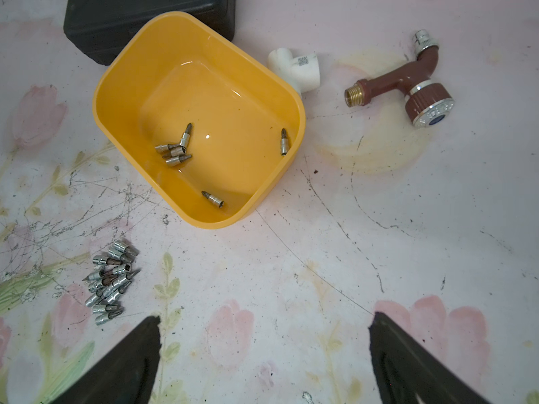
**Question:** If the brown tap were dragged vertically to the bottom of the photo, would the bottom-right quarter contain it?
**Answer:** yes

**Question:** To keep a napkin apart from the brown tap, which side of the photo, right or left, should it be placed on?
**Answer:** left

